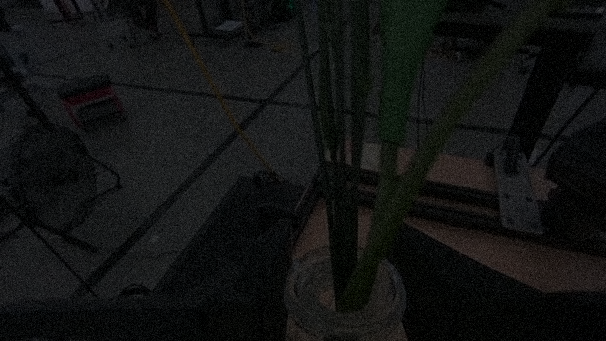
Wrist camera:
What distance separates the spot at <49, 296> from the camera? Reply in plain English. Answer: 4.5 ft.
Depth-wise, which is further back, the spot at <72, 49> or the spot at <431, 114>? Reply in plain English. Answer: I'd go with the spot at <72, 49>.
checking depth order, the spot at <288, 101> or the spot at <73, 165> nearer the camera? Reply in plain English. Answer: Going with the spot at <73, 165>.
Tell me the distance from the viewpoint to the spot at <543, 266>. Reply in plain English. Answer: 1.3 ft or so.
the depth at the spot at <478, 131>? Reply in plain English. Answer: The spot at <478, 131> sits about 6.8 ft away.
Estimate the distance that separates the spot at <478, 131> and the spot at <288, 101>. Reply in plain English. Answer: Just about 4.8 ft.
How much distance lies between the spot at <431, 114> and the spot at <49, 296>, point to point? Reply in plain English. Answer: Around 8.2 ft.
